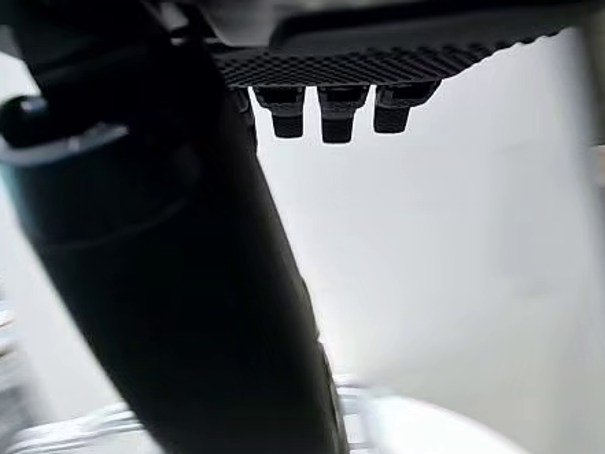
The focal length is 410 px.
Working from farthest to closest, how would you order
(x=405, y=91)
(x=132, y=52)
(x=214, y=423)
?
1. (x=405, y=91)
2. (x=214, y=423)
3. (x=132, y=52)

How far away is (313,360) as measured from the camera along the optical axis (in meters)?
0.076

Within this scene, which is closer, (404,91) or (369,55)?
(369,55)

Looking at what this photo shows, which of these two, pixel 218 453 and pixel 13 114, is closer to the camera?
pixel 13 114

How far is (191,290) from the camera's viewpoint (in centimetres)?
6.1

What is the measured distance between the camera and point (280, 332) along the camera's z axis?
2.71 inches

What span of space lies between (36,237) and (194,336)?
26 mm

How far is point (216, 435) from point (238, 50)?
0.064 metres

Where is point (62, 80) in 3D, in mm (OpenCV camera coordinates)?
(-30, -19, 52)

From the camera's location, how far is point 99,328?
2.44 inches

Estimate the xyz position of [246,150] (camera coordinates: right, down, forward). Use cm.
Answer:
(-0.8, -1.1, 6.1)

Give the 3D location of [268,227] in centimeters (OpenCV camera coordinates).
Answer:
(-0.5, 0.0, 6.5)

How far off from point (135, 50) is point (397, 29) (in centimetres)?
3.4

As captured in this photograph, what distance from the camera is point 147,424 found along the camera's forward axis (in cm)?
7.1

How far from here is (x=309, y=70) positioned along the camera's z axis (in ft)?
0.245

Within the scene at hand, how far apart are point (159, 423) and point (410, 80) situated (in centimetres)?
8.2

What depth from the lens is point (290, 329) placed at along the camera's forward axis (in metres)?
0.070

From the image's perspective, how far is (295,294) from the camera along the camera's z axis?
71mm

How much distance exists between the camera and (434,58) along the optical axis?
0.069 m

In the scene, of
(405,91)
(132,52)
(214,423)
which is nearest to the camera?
(132,52)
